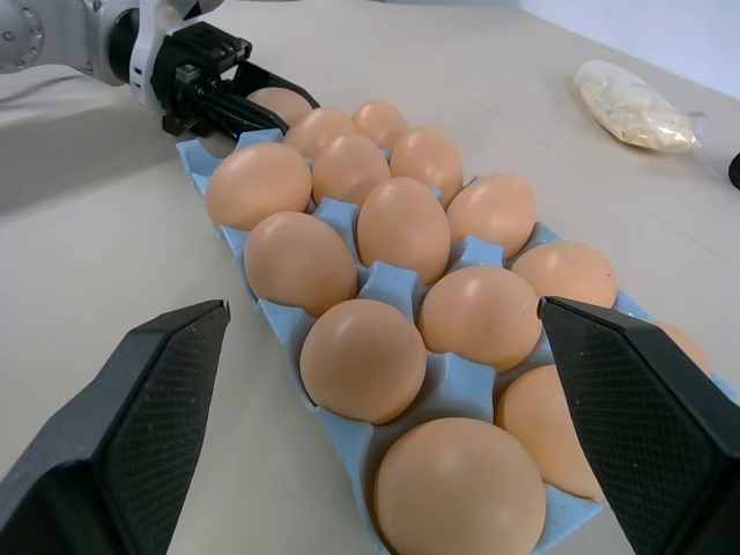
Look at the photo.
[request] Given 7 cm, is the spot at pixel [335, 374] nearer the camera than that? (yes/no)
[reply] No.
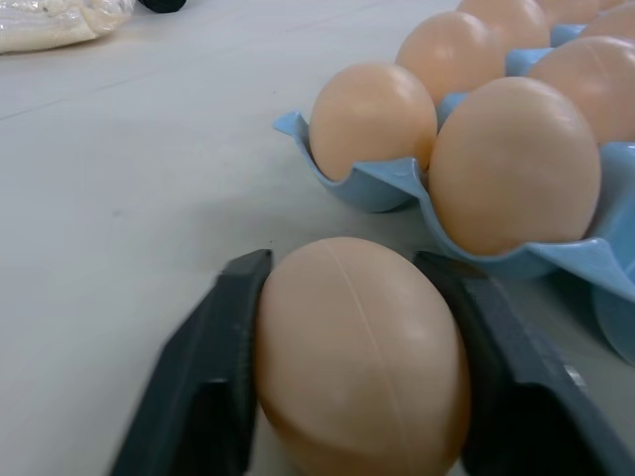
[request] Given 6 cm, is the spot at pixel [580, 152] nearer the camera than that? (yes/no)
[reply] No.
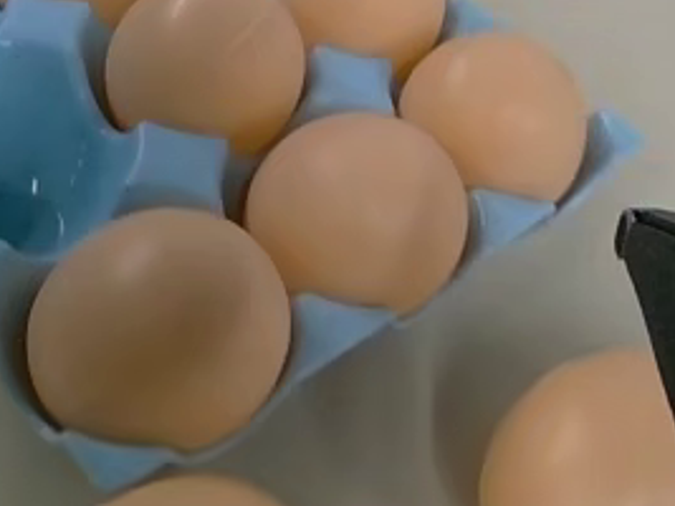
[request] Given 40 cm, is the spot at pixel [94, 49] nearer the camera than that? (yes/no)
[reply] Yes.
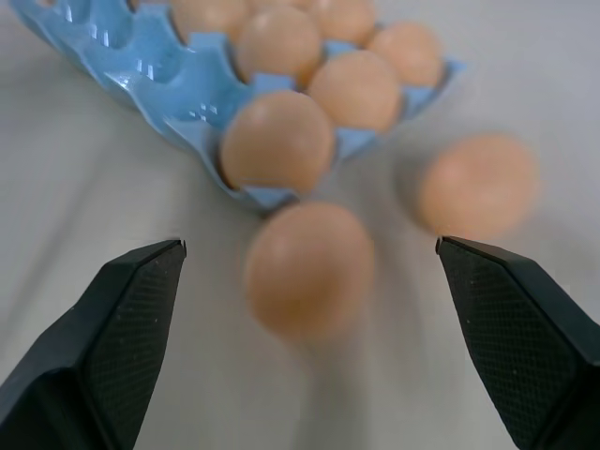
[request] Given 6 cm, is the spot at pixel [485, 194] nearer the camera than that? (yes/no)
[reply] No.
